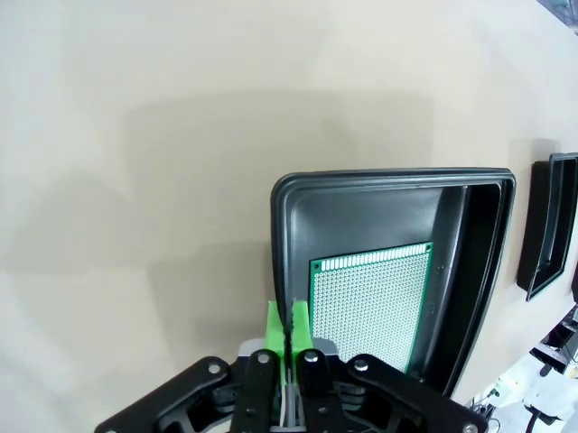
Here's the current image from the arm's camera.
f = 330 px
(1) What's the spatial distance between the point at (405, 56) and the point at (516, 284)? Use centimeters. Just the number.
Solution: 36.5
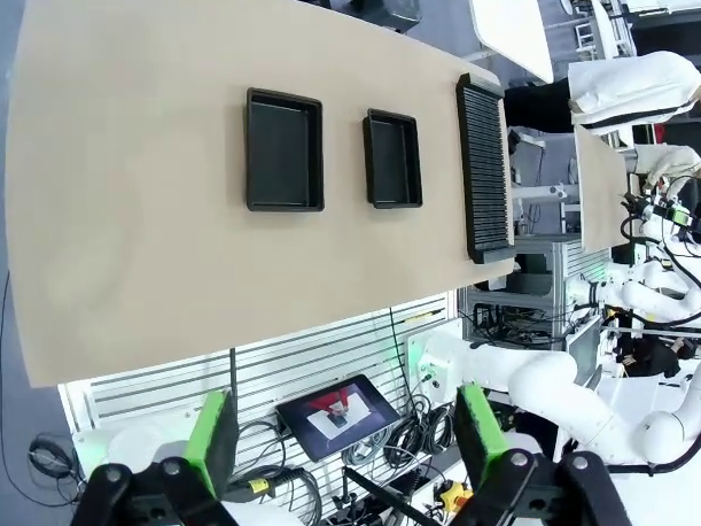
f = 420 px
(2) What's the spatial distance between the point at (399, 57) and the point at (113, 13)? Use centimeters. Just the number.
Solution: 63.5
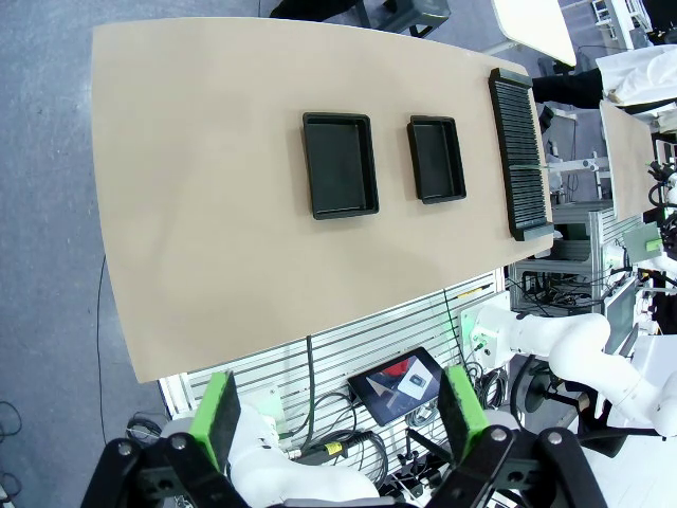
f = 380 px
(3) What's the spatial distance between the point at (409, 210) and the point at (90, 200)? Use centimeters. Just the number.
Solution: 115.6
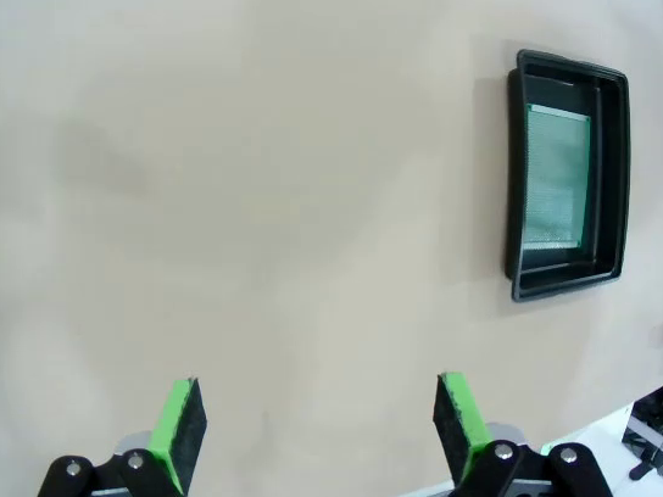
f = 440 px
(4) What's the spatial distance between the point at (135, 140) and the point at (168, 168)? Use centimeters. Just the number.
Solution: 2.7
